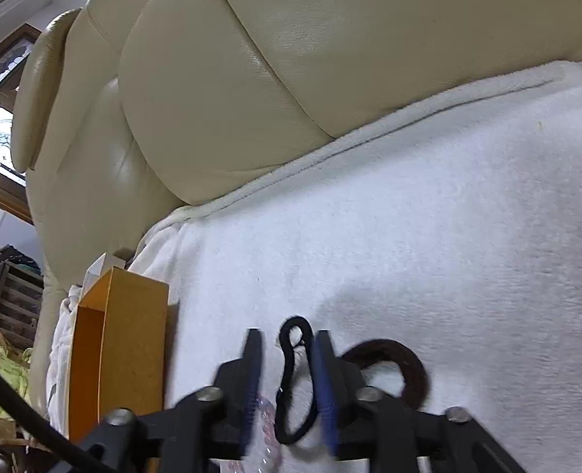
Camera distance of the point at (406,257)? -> roughly 145 millimeters
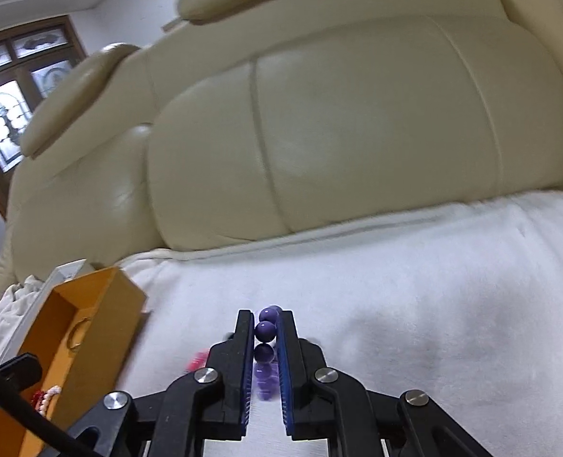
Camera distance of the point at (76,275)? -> roughly 432 millimeters
